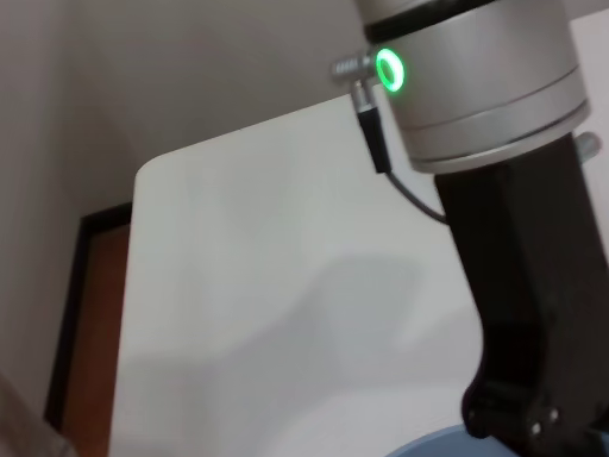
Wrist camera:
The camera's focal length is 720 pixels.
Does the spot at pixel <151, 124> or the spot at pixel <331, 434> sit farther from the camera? the spot at pixel <151, 124>
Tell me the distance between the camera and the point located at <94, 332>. 147 centimeters
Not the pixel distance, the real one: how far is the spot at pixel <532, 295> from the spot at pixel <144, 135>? 120 centimeters
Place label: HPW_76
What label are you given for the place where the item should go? The item should go to the place labelled HPW_76.
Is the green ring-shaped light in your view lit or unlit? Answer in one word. Lit
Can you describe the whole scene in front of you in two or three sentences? A silver cylindrical piece with a black part below it comes in from the upper right, with a glowing green ring and a dark cable on its side. Behind it is a plain white surface with soft shadows, and part of a blue object shows at the bottom edge. On the left are greyish surfaces and a reddish-brown area with a dark border.
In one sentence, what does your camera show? A silver and black robot arm part with a glowing green ring is seen over a white surface with a rounded corner.
